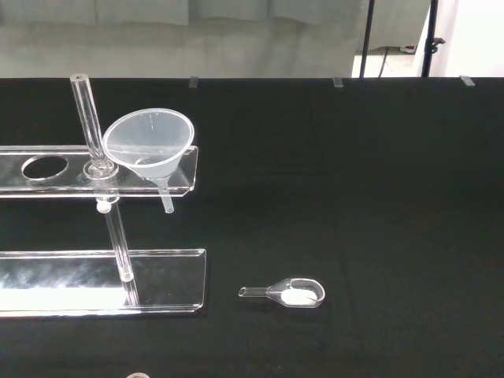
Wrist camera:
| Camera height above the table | 49.6 cm. |
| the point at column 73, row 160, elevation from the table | 18.4 cm. |
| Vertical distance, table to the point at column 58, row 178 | 18.4 cm. |
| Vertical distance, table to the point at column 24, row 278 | 0.0 cm. |
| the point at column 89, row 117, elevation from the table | 24.6 cm. |
